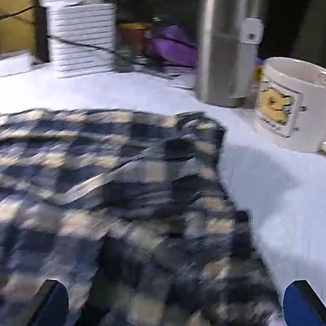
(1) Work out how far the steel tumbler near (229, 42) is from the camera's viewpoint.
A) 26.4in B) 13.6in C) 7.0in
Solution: B) 13.6in
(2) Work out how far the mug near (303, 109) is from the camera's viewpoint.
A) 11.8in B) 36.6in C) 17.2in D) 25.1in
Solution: A) 11.8in
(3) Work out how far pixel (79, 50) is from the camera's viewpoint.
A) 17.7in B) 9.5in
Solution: A) 17.7in
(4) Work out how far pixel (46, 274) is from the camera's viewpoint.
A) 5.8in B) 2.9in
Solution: A) 5.8in
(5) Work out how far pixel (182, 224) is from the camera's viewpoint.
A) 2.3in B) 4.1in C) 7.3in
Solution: C) 7.3in
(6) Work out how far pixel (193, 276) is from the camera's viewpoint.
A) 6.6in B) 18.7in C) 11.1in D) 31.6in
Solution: A) 6.6in
